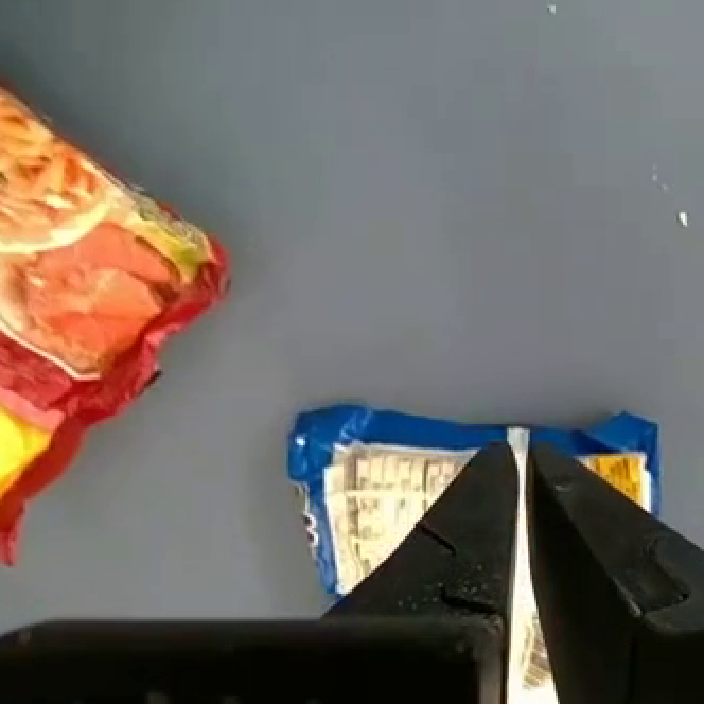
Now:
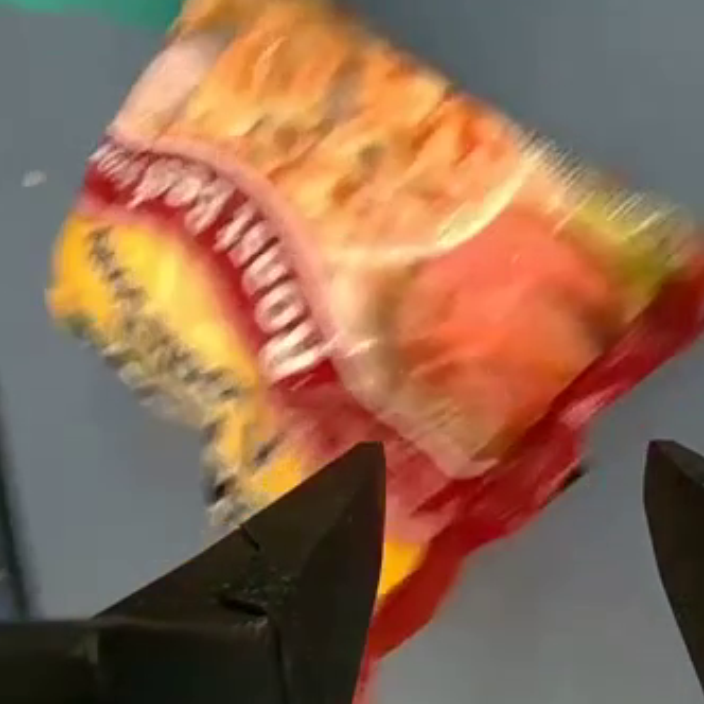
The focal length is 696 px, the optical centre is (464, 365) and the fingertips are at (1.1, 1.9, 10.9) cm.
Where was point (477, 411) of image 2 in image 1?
[89, 343]
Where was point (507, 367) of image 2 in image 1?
[108, 315]
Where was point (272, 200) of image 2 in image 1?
out of view
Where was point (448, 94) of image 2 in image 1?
[54, 140]
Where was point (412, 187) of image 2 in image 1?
[33, 203]
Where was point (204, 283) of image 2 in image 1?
out of view
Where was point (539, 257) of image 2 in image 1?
[125, 251]
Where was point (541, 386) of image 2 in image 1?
[131, 326]
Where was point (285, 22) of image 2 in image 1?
out of view
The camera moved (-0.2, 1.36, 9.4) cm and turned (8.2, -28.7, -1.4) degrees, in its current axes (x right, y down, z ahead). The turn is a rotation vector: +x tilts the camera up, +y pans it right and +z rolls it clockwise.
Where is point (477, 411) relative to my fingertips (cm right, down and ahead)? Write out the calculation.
Same point in image 1: (89, 343)
Lens distortion: small
With the camera's turn undone = (89, 343) rotated by (-8.2, 28.7, 1.4) degrees = (468, 437)
Parallax in y = 437 − 411 = 26 px
Pixels from centre = 437 − 365 = 72 px
Depth = (focal length × move down − pixels from centre × move ahead) / parallax = (696 × 1.36 − 72 × 9.4) / 26 = (946.56 − 676.8) / 26 = 269.76 / 26 = 10.4 cm
Right of the camera = (x − centre x) × depth / focal length = (477 − 464) × 10.4 / 696 = 0.2 cm
Down from the camera = (y − centre y) × depth / focal length = (411 − 365) × 10.4 / 696 = 0.7 cm
Offset = (right, down, depth) − fingertips = (0.2, 0.7, 10.4) − (1.1, 1.9, 10.9) = (-0.9, -1.2, -0.5) cm
Would the fingertips close on that exact spot? maybe
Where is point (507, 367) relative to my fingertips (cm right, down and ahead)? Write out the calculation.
Same point in image 1: (108, 315)
Lens distortion: small
With the camera's turn undone = (108, 315) rotated by (-8.2, 28.7, 1.4) degrees = (484, 413)
Parallax in y = 413 − 367 = 46 px
Pixels from centre = 413 − 365 = 48 px
Depth = (focal length × move down − pixels from centre × move ahead) / parallax = (696 × 1.36 − 48 × 9.4) / 46 = (946.56 − 451.2) / 46 = 495.36 / 46 = 10.8 cm
Right of the camera = (x − centre x) × depth / focal length = (507 − 464) × 10.8 / 696 = 0.7 cm
Down from the camera = (y − centre y) × depth / focal length = (367 − 365) × 10.8 / 696 = 0.0 cm
Offset = (right, down, depth) − fingertips = (0.7, 0.0, 10.8) − (1.1, 1.9, 10.9) = (-0.4, -1.9, -0.1) cm
Would the fingertips close on that exact spot? maybe
